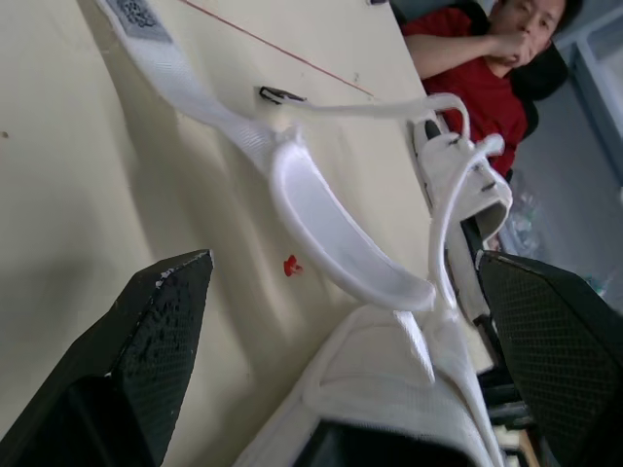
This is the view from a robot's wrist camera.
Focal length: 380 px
estimated depth of the surface at (291, 390)	140mm
camera depth of the surface at (110, 256)	106mm
the surface at (561, 432) camera depth	69mm
the surface at (228, 446) camera distance	112mm
the surface at (274, 438) depth value	114mm
range to the surface at (174, 338)	77mm
